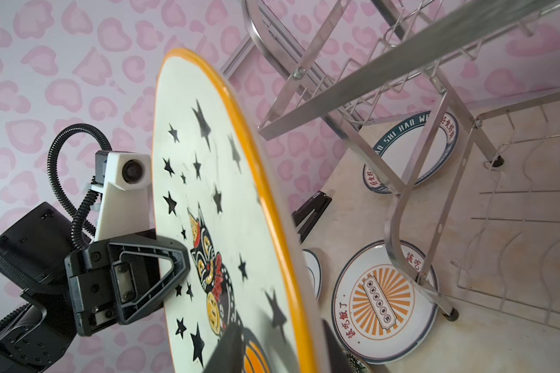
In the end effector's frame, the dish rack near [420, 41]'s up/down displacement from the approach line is 0.088 m up.
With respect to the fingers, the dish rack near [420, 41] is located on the right.
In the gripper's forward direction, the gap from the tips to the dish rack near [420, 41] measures 0.042 m.
